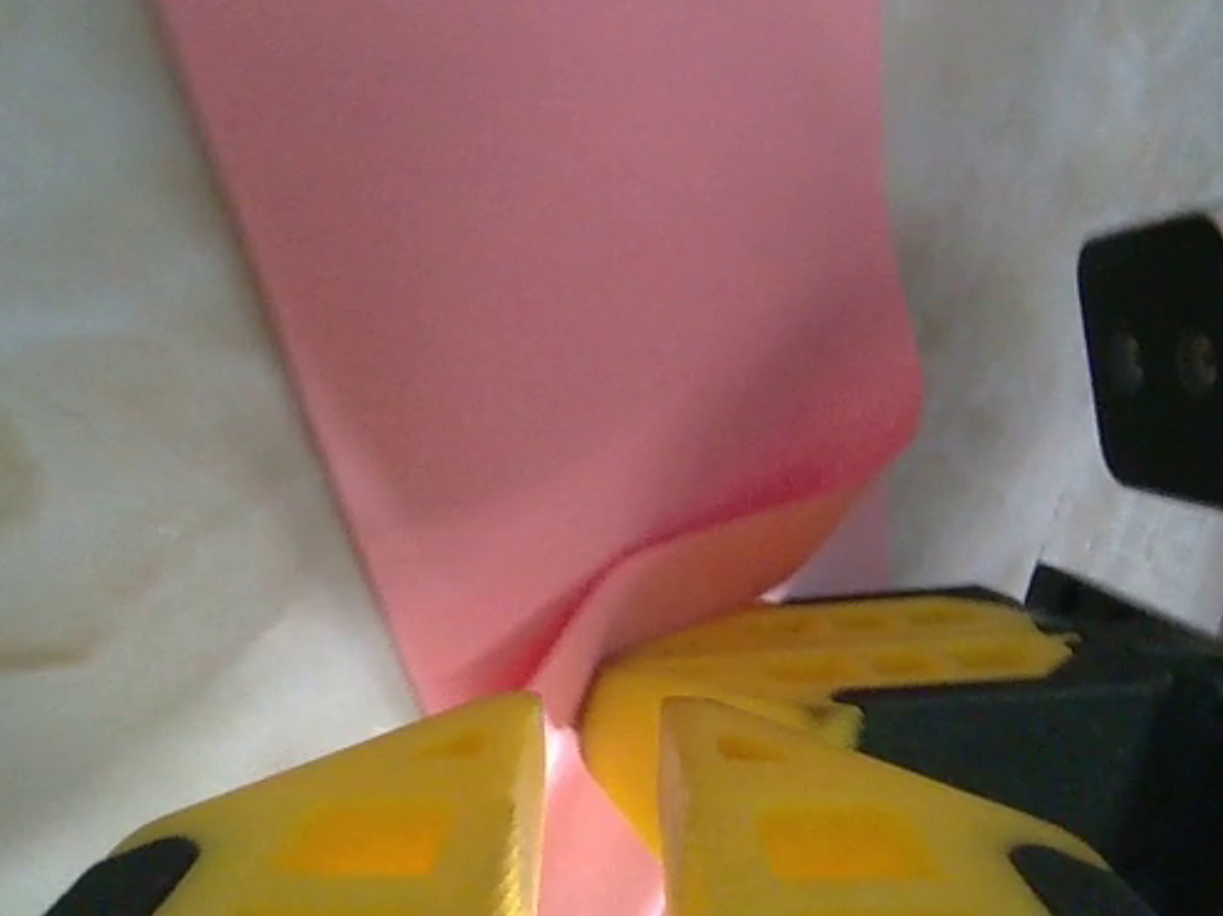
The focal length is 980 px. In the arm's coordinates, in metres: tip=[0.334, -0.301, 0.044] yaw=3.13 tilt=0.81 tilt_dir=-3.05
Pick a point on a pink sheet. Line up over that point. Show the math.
Pink sheet: pixel (526, 45)
Spot straight below the gripper: (428, 623)
Error right in the image ≈ 0.015 m
Error up in the image ≈ 0.062 m
Image right, in the arm's axes = (cos(yaw), sin(yaw)) = (cos(3.13), sin(3.13)) = (-1.000, 0.012)
Image up, in the arm's axes = (-sin(yaw), cos(yaw)) = (-0.012, -1.000)
Move = error right × image right + error up × image up = 0.015 × (-1.000, 0.012) + 0.062 × (-0.012, -1.000) = (-0.016, -0.062) m
New position = tip + move = (0.334, -0.301) + (-0.016, -0.062) = (0.318, -0.363) m
Length of the move = √((-0.016)² + (-0.062)²) = 0.064 m
Lined up already (within 0.02 m)? 0.064 ≥ 0.02, so no
